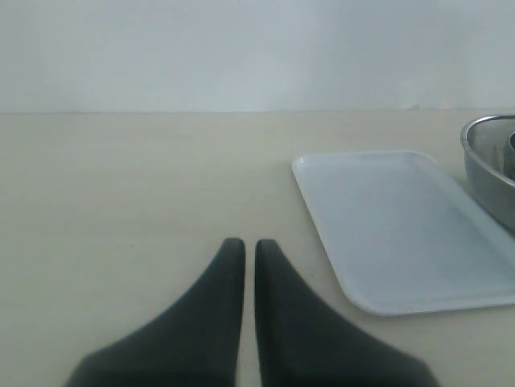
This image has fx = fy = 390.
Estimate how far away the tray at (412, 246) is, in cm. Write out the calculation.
Physical size: about 19.1 cm
Edges: (320, 235), (503, 229)
Size in pixels = sqrt((503 - 320)^2 + (235 - 229)^2) = 183 px
Depth = focal length * physical size / size in pixels = 390 * 19.1 / 183 = 40.7 cm
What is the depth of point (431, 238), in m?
0.41
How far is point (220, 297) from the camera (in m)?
0.08
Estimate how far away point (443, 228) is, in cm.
42.1
